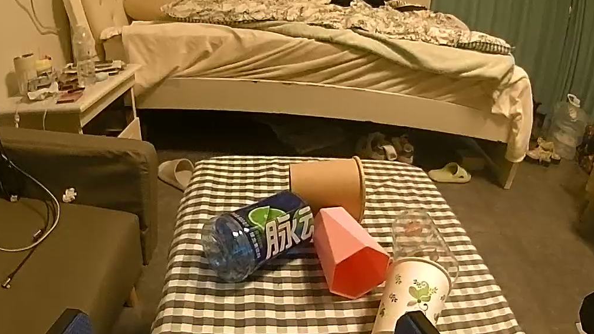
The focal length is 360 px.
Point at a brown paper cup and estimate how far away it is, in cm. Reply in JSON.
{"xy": [321, 182], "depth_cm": 42.3}
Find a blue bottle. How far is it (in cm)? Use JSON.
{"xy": [239, 241], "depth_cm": 35.3}
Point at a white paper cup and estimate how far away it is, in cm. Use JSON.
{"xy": [420, 283], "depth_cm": 29.9}
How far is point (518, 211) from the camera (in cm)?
137.6
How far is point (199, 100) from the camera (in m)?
1.465
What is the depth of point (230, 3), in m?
1.416
